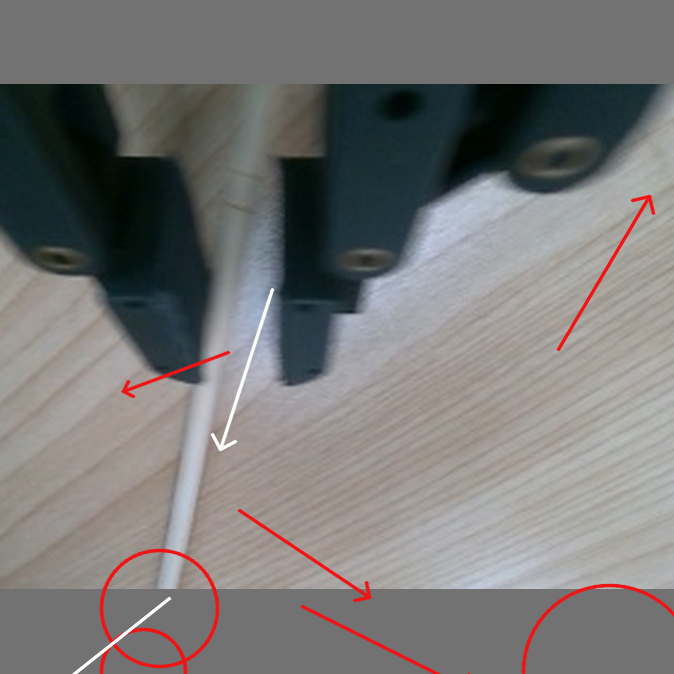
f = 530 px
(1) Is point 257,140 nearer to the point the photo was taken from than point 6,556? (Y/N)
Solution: Y
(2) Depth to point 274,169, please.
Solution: approximately 10.5 cm
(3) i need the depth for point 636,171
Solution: approximately 11.1 cm
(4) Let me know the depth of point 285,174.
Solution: approximately 8.3 cm
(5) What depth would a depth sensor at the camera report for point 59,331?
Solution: approximately 11.4 cm
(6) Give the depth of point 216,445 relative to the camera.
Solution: approximately 12.8 cm
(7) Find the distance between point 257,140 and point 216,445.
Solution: approximately 7.2 cm
